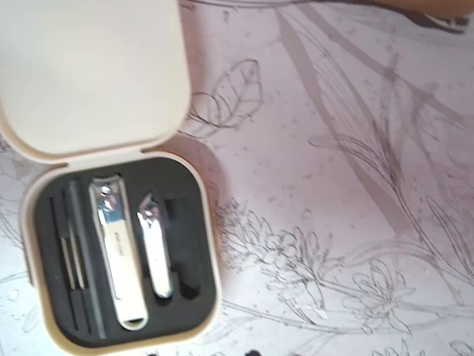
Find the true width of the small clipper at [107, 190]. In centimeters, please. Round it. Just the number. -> 2
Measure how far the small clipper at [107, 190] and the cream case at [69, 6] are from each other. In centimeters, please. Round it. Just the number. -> 10
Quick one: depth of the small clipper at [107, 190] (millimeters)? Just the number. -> 172
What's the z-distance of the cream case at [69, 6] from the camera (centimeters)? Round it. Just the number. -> 17
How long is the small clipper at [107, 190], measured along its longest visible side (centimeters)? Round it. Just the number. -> 9
